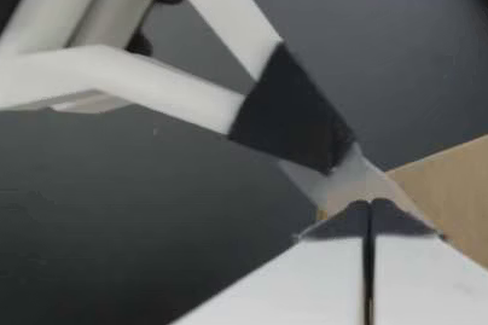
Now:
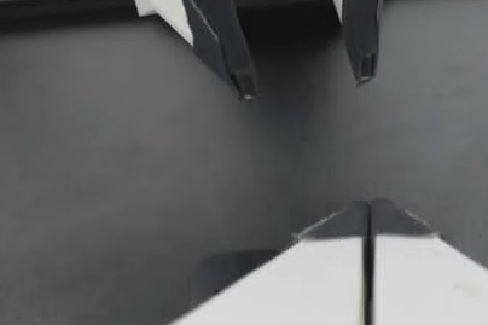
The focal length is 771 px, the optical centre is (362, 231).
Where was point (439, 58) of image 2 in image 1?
out of view
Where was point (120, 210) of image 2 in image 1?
out of view
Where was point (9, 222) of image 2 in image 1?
out of view
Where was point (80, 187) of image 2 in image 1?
out of view
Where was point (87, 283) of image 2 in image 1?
out of view
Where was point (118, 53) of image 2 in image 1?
out of view
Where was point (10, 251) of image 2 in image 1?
out of view
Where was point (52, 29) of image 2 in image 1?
out of view
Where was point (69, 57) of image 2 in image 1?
out of view
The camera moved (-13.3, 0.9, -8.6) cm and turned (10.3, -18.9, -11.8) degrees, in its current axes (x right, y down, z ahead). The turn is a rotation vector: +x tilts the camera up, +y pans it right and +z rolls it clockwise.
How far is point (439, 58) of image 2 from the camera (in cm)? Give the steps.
Same point in image 1: out of view, so can't triangulate
Depth by eye ≈ 57.0 cm
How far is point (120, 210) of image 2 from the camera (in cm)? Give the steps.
Same point in image 1: out of view, so can't triangulate
Depth by eye ≈ 48.1 cm
